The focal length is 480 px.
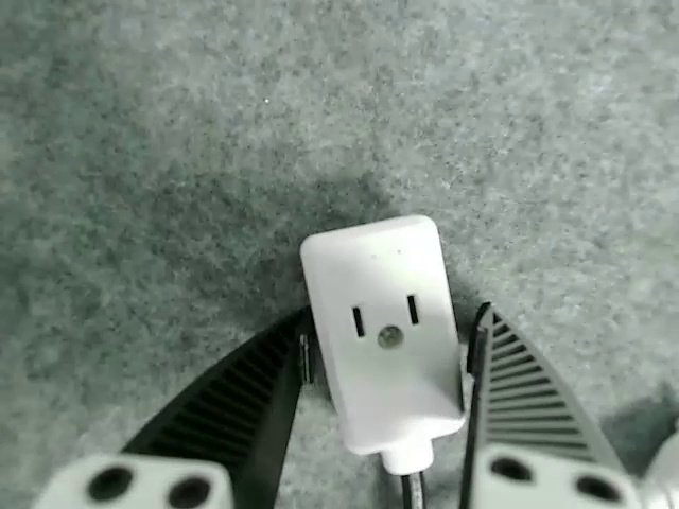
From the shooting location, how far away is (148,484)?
7.1 centimetres

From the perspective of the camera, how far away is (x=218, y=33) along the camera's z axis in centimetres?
11.1

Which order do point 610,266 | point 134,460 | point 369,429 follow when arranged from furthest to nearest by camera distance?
point 610,266 > point 369,429 > point 134,460

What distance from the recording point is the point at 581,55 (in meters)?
0.118

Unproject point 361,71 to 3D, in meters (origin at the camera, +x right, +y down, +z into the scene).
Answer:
(0.005, -0.043, 0.113)

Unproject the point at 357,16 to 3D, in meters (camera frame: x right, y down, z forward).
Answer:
(0.004, -0.056, 0.113)

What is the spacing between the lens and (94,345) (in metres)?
0.110

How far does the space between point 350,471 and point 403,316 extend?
45 millimetres

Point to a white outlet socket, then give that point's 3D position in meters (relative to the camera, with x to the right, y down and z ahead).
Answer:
(377, 308), at (0.008, 0.011, 0.095)

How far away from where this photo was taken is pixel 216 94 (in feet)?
0.364

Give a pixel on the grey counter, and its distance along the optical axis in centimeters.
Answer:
(160, 127), 11.0 centimeters

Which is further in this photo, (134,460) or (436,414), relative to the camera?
(436,414)

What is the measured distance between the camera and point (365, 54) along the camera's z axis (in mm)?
113

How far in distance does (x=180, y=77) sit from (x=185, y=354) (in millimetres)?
64

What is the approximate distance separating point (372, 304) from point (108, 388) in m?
0.065

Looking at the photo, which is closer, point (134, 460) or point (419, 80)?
point (134, 460)

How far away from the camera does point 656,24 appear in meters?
0.119

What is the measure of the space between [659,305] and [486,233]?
48 millimetres

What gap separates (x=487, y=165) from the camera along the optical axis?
0.116m
